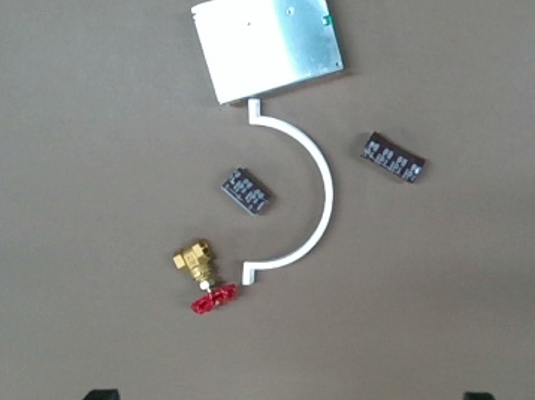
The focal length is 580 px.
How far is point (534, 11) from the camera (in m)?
0.589
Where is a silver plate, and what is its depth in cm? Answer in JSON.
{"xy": [268, 38], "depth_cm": 57.1}
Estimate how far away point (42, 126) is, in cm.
63.1
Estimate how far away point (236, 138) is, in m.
0.623
